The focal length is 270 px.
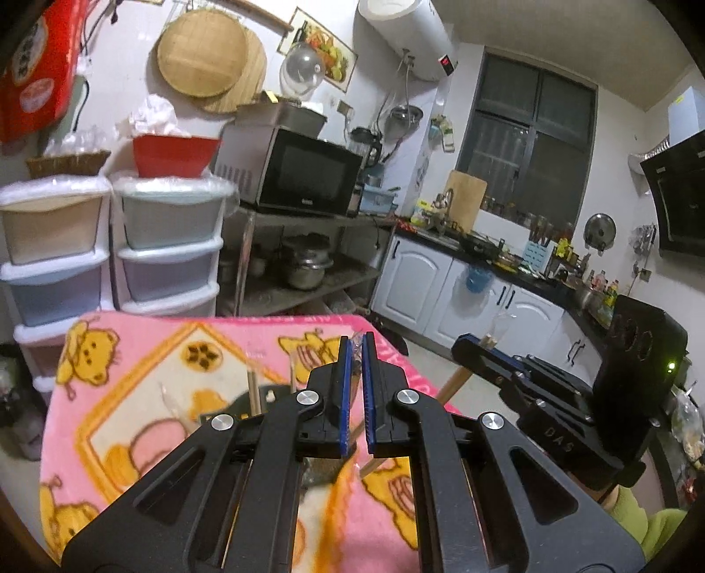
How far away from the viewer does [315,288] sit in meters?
1.272

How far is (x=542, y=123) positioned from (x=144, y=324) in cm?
284.6

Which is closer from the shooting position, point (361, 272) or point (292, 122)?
point (292, 122)

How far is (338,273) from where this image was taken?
61.76 inches

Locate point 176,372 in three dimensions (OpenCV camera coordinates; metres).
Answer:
(-0.327, 0.170, 0.410)

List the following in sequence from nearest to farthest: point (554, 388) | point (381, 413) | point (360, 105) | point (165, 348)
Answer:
point (381, 413) < point (554, 388) < point (165, 348) < point (360, 105)

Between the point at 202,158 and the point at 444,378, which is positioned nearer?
the point at 202,158

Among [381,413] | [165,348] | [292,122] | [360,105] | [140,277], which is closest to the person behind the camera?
[381,413]

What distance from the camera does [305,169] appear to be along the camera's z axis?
847 millimetres

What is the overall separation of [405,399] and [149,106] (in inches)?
34.70

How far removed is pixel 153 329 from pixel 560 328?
6.378ft

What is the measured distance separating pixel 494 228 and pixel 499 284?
2.157ft

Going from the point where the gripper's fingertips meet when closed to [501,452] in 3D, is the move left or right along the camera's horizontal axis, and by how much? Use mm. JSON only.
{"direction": "right", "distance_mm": 39}

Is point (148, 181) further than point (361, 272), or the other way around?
point (361, 272)

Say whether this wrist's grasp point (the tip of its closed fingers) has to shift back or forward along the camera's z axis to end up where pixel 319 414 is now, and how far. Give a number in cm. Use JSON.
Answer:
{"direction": "back", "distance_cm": 5.4}

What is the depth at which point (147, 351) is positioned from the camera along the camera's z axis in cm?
42.1

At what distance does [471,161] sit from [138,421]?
101.76 inches

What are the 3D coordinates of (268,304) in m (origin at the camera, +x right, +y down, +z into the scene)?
(-0.324, 0.092, 1.019)

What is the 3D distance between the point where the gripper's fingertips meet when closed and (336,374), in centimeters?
3.8

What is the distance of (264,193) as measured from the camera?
0.786m

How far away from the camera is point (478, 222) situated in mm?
1977

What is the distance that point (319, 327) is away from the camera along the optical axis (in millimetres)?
714

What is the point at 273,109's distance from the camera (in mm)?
724

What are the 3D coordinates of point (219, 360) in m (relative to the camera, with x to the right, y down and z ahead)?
(-0.266, 0.160, 0.483)

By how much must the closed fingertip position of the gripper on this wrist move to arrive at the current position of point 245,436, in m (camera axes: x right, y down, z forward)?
(-0.031, 0.011, -0.065)

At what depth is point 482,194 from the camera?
190.8cm

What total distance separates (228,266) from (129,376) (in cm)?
72.1
